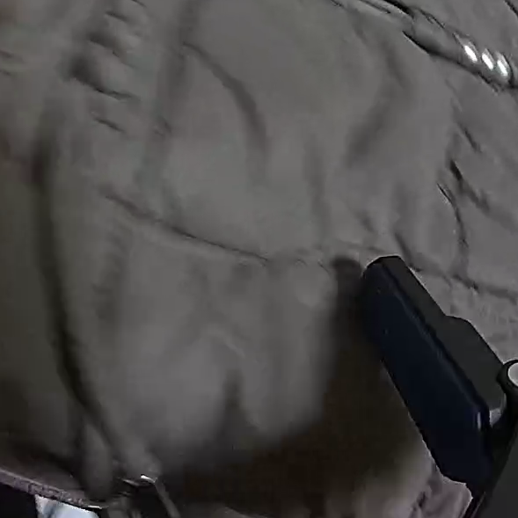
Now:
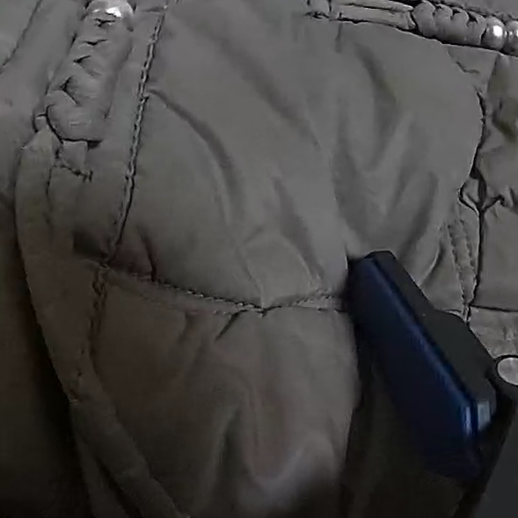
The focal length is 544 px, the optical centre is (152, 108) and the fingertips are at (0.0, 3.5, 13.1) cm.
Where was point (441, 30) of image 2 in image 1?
[428, 40]
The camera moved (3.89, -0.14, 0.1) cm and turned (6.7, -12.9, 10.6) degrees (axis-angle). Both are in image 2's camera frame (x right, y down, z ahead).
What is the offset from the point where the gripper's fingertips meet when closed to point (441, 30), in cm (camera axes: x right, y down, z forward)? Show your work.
Match in image 1: (428, 40)
Lens distortion: large, but it has little effect on this depth
With the camera's turn undone = (428, 40) rotated by (-6.7, 12.9, -10.6) degrees = (584, 30)
Disparity in x = 584 - 441 = 143 px
Pixels from centre = 584 - 152 = 432 px
Depth = (focal length × move right - pixels from centre × move ahead) / disparity = (544 × 3.89 - 432 × 0.1) / 143 = (2116.16 - 43.2) / 143 = 2072.96 / 143 = 14.5 cm
Right of the camera ≈ 8.6 cm
Down from the camera ≈ -2.3 cm
Offset = (right, down, depth) - fingertips = (8.6, -2.3, 14.5) - (0.0, 3.5, 13.1) = (8.6, -5.8, 1.4) cm
Between the fingers? no
